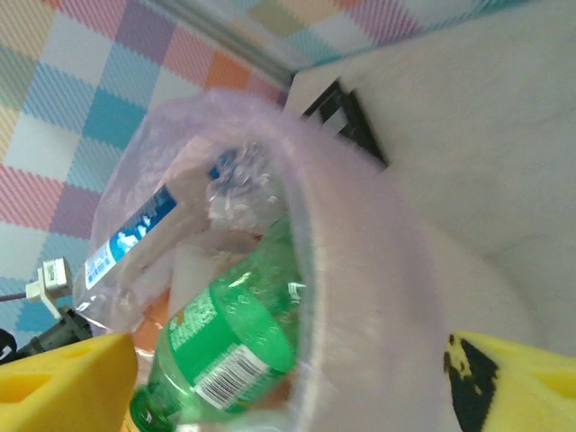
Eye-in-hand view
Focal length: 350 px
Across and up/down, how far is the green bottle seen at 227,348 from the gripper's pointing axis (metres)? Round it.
Move 0.03 metres to the left and 0.05 metres down.
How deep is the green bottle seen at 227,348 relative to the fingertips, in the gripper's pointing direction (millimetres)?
Still 49 millimetres.
